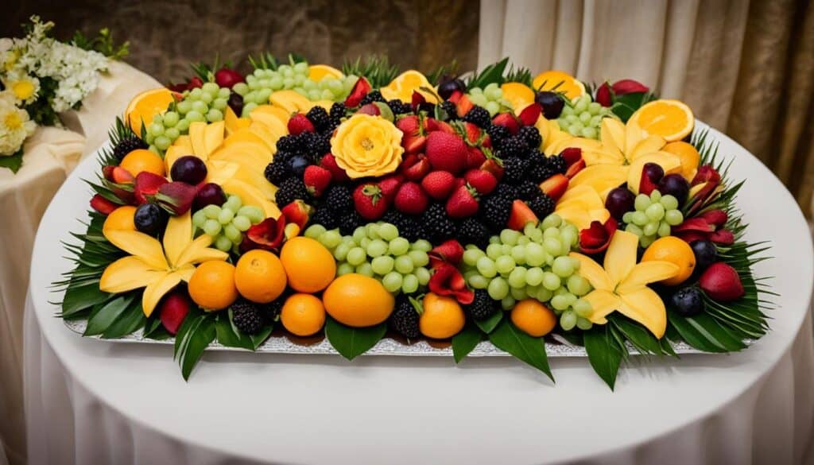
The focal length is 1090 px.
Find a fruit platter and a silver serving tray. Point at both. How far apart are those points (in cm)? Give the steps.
Fruit platter: at (416, 220), depth ≈ 112.0 cm
Silver serving tray: at (380, 350), depth ≈ 105.9 cm
Offset across the image ≈ 13.1 cm
Depth offset = 112.0 − 105.9 = 6.1 cm
Straight-line distance = √(offset across the image² + depth offset²) = √(13.1² + 6.1²) = 14.5 cm
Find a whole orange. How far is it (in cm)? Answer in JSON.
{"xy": [358, 300], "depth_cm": 104.7}
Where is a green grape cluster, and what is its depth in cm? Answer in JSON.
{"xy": [377, 255], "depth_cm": 107.8}
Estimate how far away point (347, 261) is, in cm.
109.5
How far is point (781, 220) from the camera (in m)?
1.25
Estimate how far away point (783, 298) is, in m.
1.14
